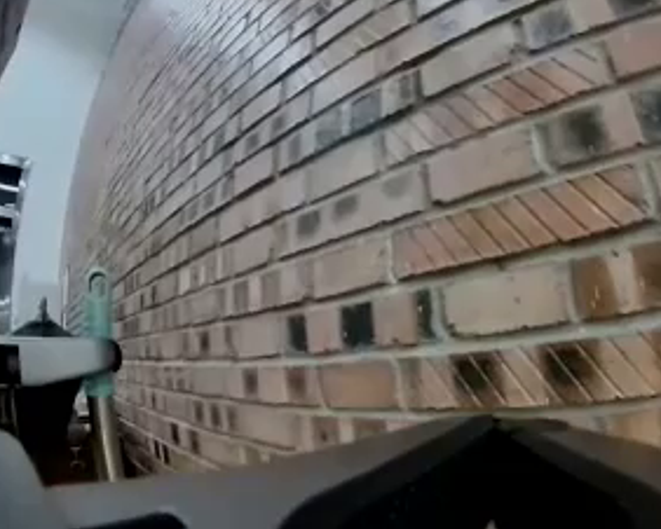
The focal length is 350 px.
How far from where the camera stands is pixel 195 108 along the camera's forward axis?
2.809 feet

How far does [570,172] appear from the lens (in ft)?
0.722

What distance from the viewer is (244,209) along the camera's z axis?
1.914 feet

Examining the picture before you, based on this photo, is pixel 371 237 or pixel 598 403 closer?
pixel 598 403

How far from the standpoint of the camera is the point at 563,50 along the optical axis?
8.97 inches

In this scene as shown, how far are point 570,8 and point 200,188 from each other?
2.268 ft

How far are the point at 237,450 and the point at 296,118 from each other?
504 mm

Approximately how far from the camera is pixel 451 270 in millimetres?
298

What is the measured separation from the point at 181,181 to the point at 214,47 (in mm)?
346

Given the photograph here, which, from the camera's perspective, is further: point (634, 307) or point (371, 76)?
point (371, 76)

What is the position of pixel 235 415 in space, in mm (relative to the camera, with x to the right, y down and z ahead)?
(-156, 228, 568)

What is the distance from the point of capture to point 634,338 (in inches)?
6.97

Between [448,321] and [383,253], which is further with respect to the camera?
[383,253]

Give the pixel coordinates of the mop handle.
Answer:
(99, 314)

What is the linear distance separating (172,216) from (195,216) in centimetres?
14.9

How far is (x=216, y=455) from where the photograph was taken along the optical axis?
62.3 centimetres

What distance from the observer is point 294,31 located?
1.875 feet

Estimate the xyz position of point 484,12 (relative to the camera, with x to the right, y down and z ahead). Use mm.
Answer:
(135, -266, 294)
